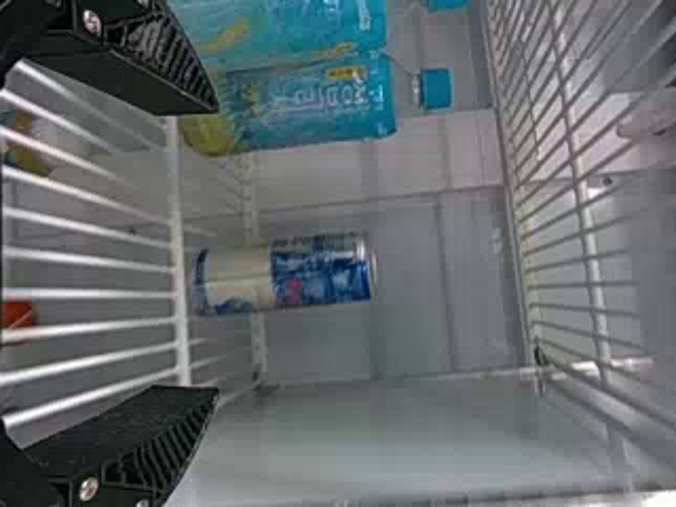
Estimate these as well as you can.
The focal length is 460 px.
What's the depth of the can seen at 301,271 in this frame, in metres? ~0.32 metres.
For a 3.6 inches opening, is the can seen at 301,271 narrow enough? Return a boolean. True
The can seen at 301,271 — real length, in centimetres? ~13 centimetres.
